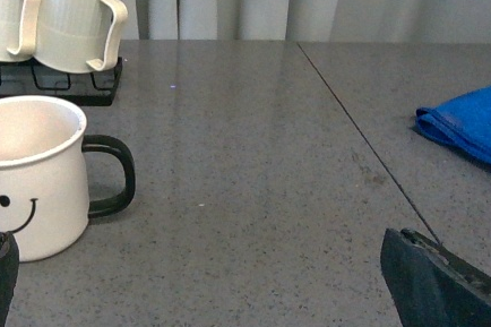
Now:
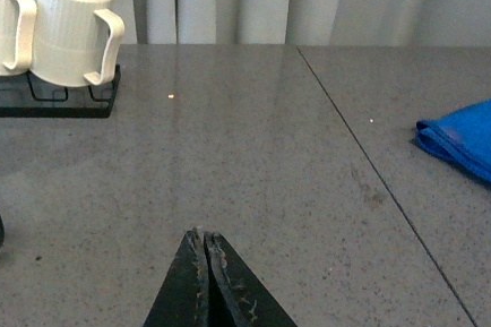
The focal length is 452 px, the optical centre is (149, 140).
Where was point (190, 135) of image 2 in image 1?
[192, 121]
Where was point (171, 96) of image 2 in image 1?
[173, 87]
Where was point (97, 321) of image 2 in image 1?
[100, 291]
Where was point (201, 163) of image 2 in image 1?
[203, 147]
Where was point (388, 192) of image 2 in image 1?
[389, 174]
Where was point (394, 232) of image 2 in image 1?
[395, 210]
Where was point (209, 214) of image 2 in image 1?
[211, 193]
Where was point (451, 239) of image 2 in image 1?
[452, 217]
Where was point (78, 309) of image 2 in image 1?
[80, 279]
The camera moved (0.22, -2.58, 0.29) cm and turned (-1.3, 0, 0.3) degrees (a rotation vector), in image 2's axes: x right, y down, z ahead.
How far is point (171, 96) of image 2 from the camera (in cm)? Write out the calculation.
Same point in image 1: (173, 87)
Lens distortion: small
With the camera's turn undone = (173, 87) rotated by (1.3, 0, -0.3) degrees = (173, 76)
Shift in y = 76 − 96 = -20 px
Pixels from centre = 76 − 140 = -64 px
Depth = (focal length × move down − pixels from centre × move ahead) ÷ shift = (452 × (-2.58) − (-64) × 0.29) ÷ (-20) = (-1166.16 − (-18.56)) ÷ (-20) = -1147.6 ÷ (-20) = 57.4 cm
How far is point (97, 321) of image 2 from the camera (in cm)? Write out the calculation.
Same point in image 1: (100, 291)
Lens distortion: small
With the camera's turn undone = (100, 291) rotated by (1.3, 0, -0.3) degrees = (101, 280)
Shift in y = 280 − 321 = -41 px
Pixels from centre = 280 − 140 = 140 px
Depth = (focal length × move down − pixels from centre × move ahead) ÷ shift = (452 × (-2.58) − 140 × 0.29) ÷ (-41) = (-1166.16 − 40.6) ÷ (-41) = -1206.76 ÷ (-41) = 29.4 cm
